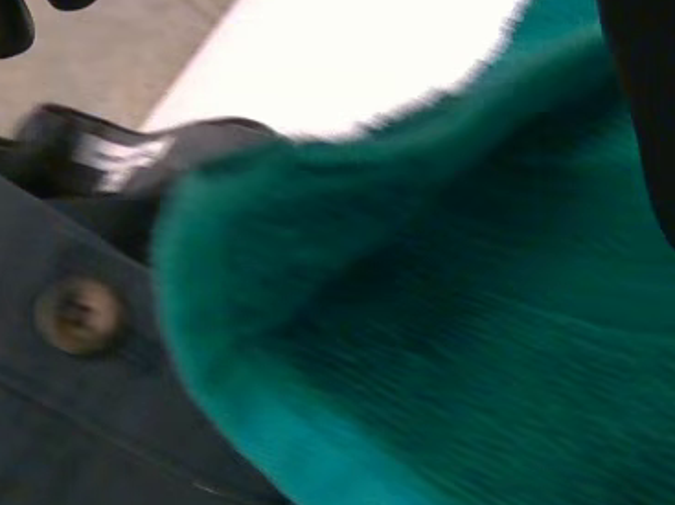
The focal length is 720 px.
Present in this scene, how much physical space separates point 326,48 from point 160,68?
277 millimetres

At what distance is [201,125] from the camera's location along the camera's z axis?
1.092 feet

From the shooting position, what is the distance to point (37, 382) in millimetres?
163

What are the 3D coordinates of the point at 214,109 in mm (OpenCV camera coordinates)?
(-83, -96, 475)

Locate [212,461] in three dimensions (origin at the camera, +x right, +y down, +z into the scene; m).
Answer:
(-0.029, 0.047, 0.165)

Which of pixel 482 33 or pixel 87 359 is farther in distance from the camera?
pixel 482 33

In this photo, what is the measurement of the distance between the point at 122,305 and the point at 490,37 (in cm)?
17.5

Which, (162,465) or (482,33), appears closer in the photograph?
(162,465)

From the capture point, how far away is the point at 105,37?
588mm

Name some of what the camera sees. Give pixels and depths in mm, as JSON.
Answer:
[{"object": "button", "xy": [78, 313], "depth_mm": 164}]

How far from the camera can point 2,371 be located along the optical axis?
163 mm

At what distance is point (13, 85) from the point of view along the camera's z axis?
56.2cm

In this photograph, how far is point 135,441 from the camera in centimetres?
16.2

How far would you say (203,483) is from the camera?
6.44 inches

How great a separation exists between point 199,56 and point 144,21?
0.184ft

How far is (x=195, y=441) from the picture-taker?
16.4cm

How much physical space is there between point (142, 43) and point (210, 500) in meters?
0.518
